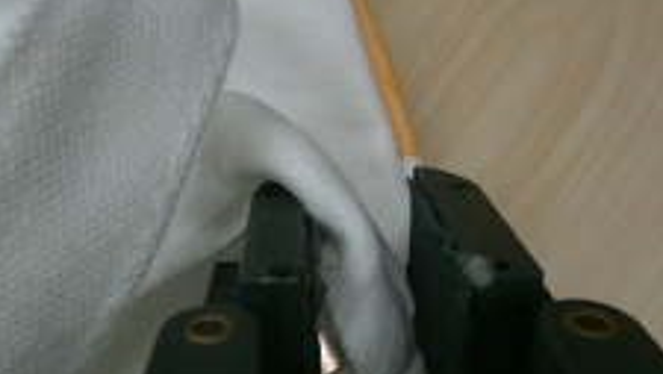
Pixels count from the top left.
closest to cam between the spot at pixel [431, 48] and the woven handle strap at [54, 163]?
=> The woven handle strap at [54, 163] is closest.
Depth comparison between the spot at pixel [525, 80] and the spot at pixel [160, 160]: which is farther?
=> That would be the spot at pixel [525, 80].
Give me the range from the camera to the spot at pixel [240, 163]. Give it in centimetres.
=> That's 9.7 cm.
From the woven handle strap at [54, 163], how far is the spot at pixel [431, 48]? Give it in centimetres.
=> Looks like 11.7 cm.
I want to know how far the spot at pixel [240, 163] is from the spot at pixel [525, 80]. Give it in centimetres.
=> Around 9.8 cm.
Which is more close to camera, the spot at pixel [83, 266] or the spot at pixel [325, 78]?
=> Should be the spot at pixel [83, 266].
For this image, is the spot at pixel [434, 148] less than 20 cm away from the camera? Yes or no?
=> Yes
